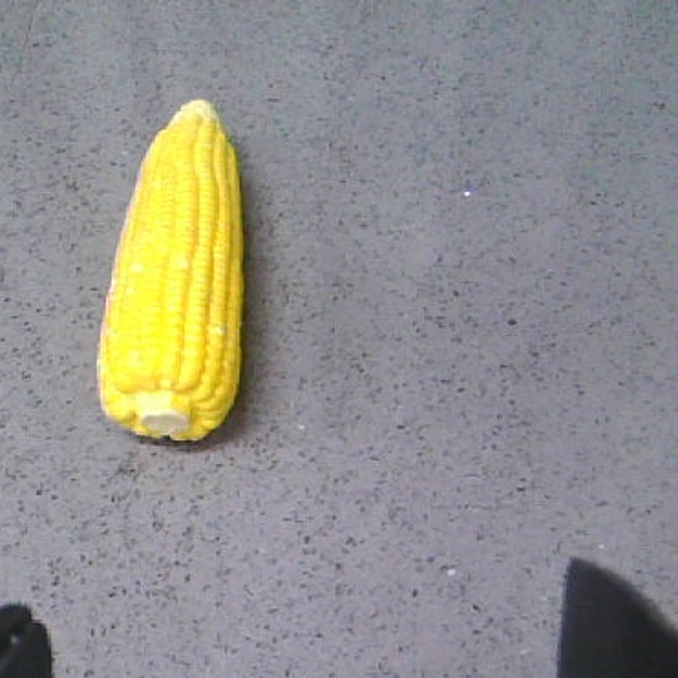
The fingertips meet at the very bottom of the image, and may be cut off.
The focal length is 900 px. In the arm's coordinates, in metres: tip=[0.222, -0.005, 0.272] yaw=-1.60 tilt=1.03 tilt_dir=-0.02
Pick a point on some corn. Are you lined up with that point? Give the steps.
Corn: pixel (174, 275)
Where the gripper would land if lowered vertically: below the image
Error right in the image ~ -0.050 m
Error up in the image ~ 0.199 m
Image right, in the arm's axes = (cos(yaw), sin(yaw)) = (cos(-1.60), sin(-1.60)) = (-0.029, -1.000)
Image up, in the arm's axes = (-sin(yaw), cos(yaw)) = (1.000, -0.029)
Move = error right * image right + error up * image up = -0.050 * (-0.029, -1.000) + 0.199 * (1.000, -0.029) = (0.200, 0.044) m
New position = tip + move = (0.222, -0.005) + (0.200, 0.044) = (0.422, 0.039) m
Distance to move = sqrt(0.200**2 + 0.044**2) = 0.205 m
Lined up (within 0.02 m)? 0.205 >= 0.02, so no
